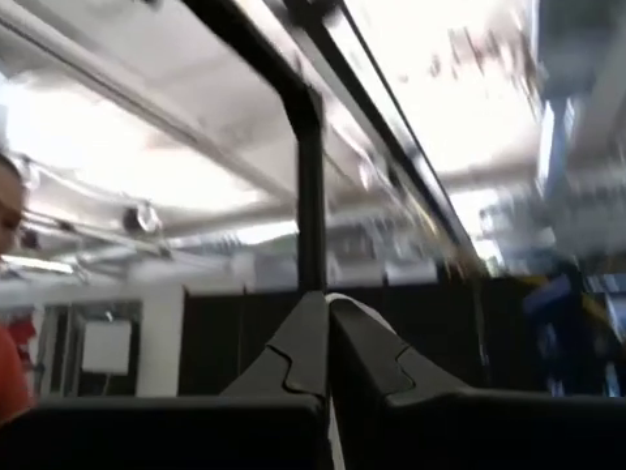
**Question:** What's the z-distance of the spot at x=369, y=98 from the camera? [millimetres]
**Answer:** About 1790 mm.

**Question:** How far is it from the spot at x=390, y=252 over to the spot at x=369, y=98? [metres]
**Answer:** approx 3.680 m

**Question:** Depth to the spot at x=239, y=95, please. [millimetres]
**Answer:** 2981 mm, roughly.

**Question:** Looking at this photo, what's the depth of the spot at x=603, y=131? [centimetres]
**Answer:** About 360.2 cm.

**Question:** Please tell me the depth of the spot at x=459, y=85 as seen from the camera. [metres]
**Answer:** Roughly 2.947 m.

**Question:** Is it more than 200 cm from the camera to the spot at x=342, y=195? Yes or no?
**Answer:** Yes

